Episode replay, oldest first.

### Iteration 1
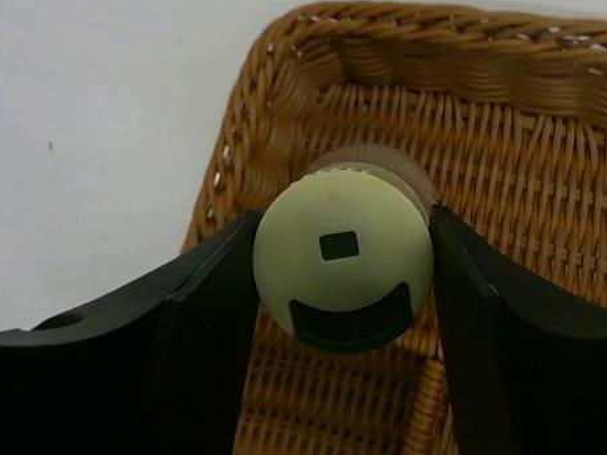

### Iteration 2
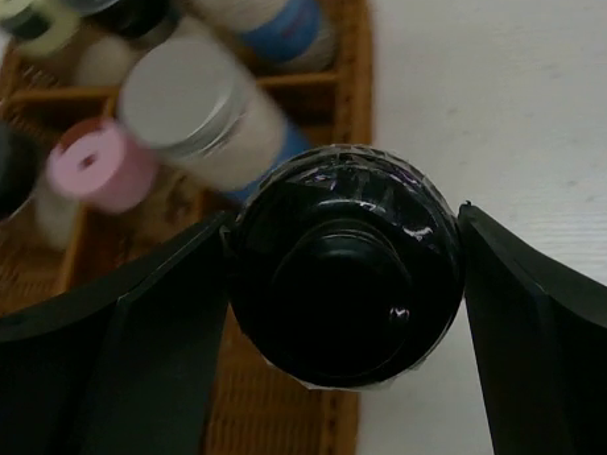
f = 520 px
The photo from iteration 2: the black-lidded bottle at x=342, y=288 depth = 0.11 m.
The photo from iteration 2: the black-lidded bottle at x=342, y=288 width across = 0.06 m.
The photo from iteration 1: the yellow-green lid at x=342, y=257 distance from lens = 0.13 m.
